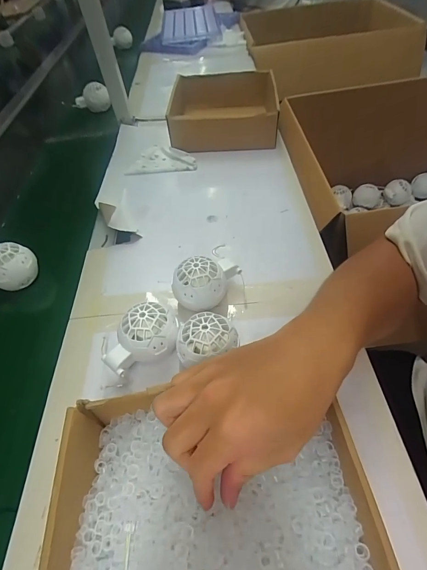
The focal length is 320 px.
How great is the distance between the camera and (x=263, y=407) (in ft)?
0.646

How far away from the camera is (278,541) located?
0.219 metres

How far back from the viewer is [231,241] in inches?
18.36

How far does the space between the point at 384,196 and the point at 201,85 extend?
1.681ft

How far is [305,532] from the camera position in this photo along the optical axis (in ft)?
0.710

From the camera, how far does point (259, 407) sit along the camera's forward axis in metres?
0.197

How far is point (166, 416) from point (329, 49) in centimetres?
106.0

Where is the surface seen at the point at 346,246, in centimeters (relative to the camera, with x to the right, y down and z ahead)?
(18.5, -5.4, 44.6)

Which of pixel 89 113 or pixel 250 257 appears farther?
pixel 89 113

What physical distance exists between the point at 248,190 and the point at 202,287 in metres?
0.246

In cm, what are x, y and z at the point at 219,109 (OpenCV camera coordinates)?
(1.3, -39.4, 71.9)

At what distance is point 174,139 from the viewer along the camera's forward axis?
60.2cm

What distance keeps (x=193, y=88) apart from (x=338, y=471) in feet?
2.368

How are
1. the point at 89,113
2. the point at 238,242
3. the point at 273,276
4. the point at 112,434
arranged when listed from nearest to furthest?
1. the point at 112,434
2. the point at 273,276
3. the point at 238,242
4. the point at 89,113

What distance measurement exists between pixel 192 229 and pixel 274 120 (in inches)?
10.26

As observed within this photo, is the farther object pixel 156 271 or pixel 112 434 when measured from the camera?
pixel 156 271

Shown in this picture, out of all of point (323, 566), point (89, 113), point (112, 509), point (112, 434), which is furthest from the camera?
point (89, 113)

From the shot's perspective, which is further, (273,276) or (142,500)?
(273,276)

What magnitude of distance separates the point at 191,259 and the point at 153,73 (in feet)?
2.688

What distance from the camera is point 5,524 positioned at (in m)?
0.296

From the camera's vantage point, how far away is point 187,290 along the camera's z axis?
356 millimetres

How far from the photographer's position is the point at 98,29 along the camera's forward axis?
54.3cm

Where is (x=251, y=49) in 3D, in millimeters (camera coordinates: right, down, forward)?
(107, -655, 894)
